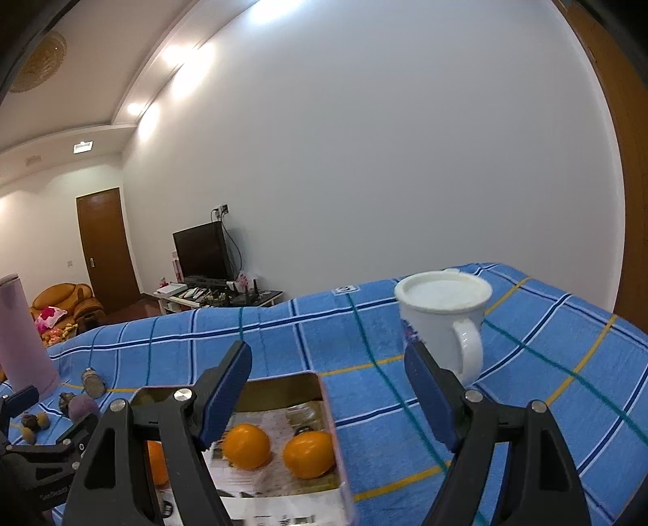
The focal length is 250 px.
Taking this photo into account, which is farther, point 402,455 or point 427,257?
point 427,257

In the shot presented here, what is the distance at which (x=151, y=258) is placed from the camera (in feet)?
9.298

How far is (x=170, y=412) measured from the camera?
0.061 meters

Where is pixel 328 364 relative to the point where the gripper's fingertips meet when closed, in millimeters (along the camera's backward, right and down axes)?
(-162, 1, 68)

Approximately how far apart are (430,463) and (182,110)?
2842 mm

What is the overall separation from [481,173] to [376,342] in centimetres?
97.9

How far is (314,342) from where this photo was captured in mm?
305

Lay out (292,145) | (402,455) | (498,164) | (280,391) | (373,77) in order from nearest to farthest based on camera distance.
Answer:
(402,455) < (280,391) < (498,164) < (373,77) < (292,145)

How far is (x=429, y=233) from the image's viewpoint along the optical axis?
42.10 inches

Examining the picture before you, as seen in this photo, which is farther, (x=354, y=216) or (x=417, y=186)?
(x=354, y=216)

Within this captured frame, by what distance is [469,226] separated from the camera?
0.958 m

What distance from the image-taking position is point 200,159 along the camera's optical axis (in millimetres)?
1741

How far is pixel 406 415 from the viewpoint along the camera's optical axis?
194mm

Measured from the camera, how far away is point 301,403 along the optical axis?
0.225 meters

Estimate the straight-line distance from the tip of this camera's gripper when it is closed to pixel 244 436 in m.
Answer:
0.111

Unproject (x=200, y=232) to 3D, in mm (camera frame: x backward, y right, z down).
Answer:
(-1736, -981, -362)

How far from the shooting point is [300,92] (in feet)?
3.764

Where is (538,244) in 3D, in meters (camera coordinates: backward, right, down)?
(-0.796, 0.932, -0.150)

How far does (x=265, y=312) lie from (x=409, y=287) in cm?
19.3

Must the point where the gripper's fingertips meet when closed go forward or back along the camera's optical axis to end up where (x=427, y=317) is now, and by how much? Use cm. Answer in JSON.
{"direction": "forward", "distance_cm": 7.2}

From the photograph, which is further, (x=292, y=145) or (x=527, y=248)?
(x=292, y=145)

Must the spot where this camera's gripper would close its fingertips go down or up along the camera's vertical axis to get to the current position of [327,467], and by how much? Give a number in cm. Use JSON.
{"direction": "down", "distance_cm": 9.7}

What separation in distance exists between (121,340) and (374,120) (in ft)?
4.168

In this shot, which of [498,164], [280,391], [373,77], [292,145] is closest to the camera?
[280,391]

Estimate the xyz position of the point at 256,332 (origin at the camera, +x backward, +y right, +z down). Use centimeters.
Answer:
(-31.1, -9.2, 7.0)

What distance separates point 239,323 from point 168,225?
2647 mm

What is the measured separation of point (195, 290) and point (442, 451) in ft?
6.909
